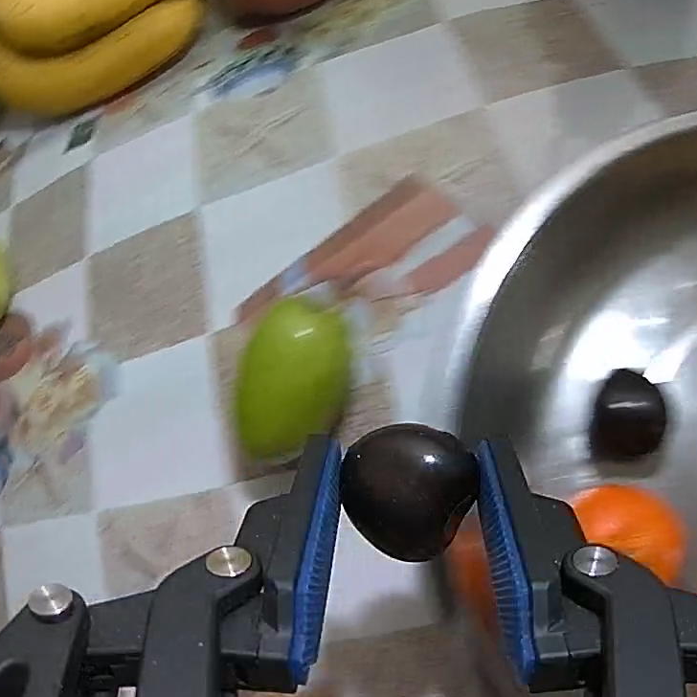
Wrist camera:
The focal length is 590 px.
Toward which side of the frame must the orange located at (631, 529) be moved to get to the dark plum? Say left or right. left
Is the dark plum too broad to fit between fingers with a 6 centimetres opening? no
